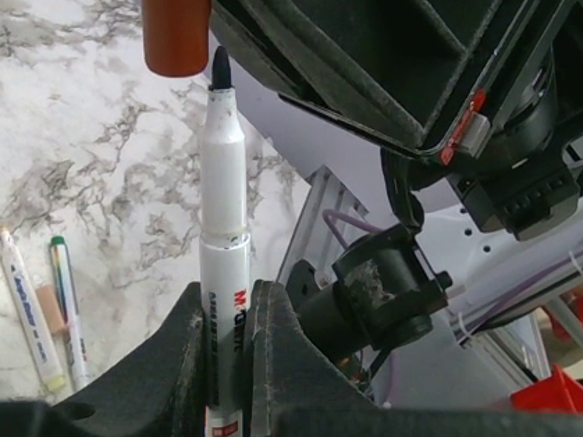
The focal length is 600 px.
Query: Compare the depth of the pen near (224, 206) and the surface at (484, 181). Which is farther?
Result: the surface at (484, 181)
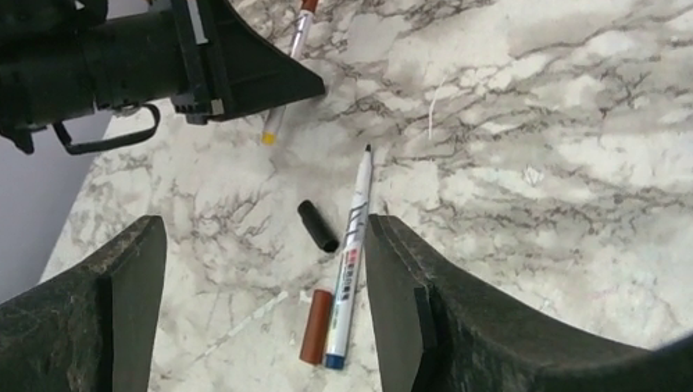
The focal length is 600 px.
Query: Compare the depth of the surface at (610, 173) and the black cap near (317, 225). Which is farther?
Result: the black cap near (317, 225)
